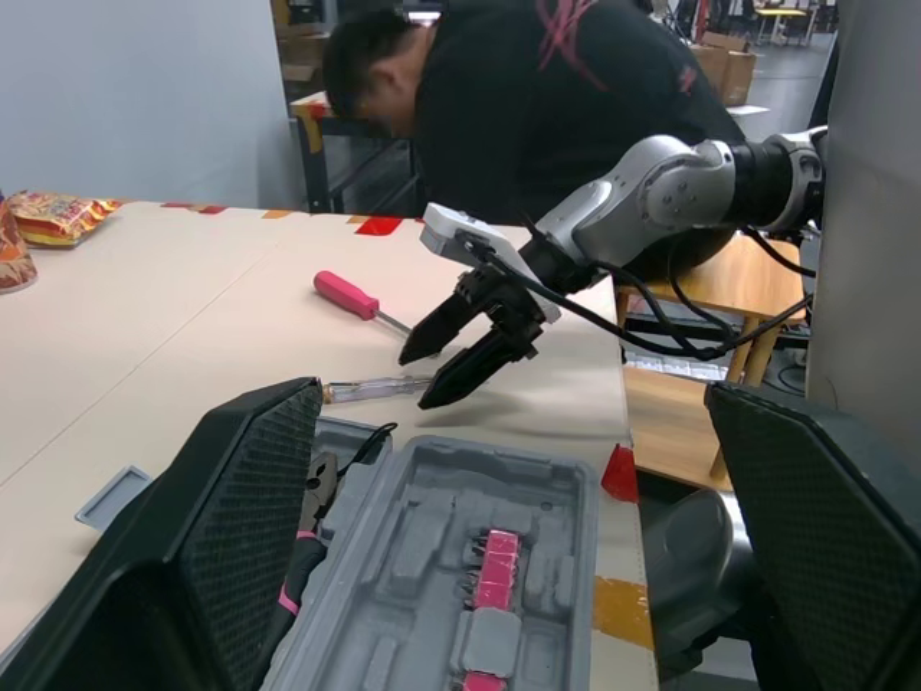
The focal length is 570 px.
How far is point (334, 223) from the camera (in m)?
0.736
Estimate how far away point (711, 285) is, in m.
1.033
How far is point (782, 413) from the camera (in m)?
0.079
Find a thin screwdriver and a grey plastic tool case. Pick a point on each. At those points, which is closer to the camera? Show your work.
Thin screwdriver: at (343, 294), depth ≈ 53.7 cm
Grey plastic tool case: at (384, 625), depth ≈ 26.7 cm
Depths: 26.7 < 53.7
Closer to the camera: grey plastic tool case
